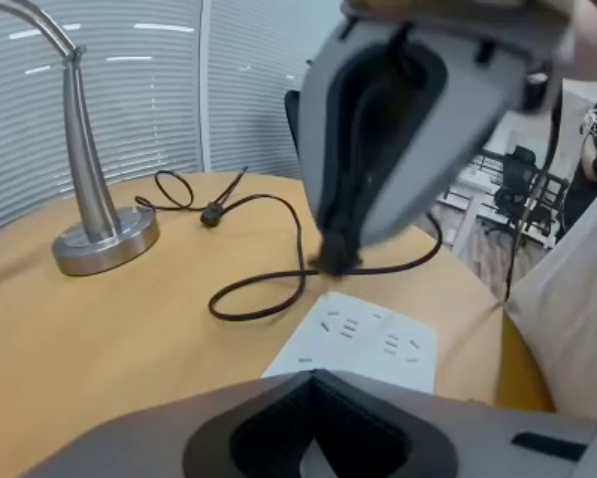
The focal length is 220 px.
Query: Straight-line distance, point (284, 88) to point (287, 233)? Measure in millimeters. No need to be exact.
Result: It's about 976 millimetres.
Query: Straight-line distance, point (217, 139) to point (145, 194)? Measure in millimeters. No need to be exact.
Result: It's about 475 millimetres.
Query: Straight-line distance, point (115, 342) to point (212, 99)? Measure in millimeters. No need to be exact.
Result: It's about 878 millimetres.
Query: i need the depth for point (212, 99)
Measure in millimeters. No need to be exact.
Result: The camera is 756 millimetres from point (212, 99).
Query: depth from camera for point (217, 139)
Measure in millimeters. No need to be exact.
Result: Roughly 838 millimetres.
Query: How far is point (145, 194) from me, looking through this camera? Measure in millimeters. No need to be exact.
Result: Estimated at 461 millimetres.
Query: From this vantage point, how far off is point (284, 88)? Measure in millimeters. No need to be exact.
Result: The camera is 984 millimetres from point (284, 88).
